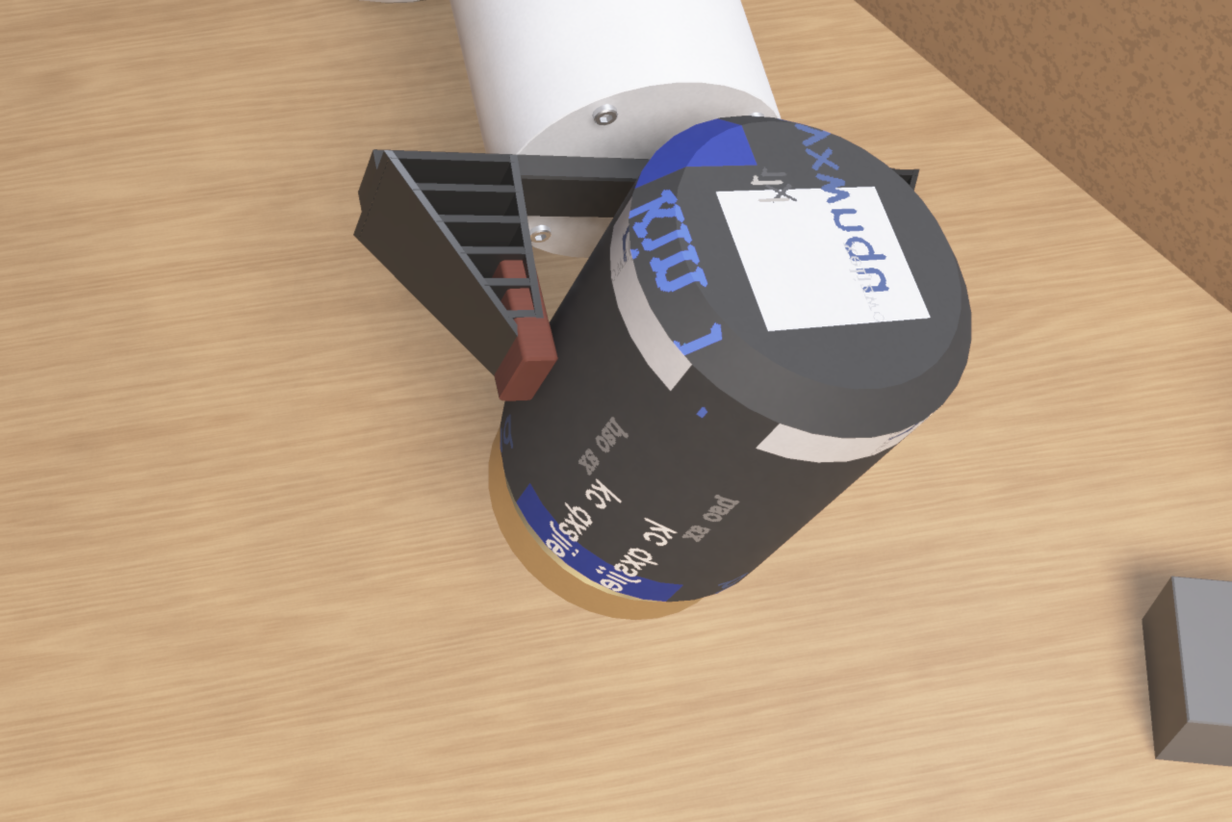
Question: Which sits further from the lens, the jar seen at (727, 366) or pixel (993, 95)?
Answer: Pixel (993, 95), I'd say.

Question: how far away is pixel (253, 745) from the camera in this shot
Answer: Looks like 44.1 centimetres.

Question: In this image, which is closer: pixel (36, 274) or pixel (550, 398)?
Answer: Pretty sure it's pixel (550, 398).

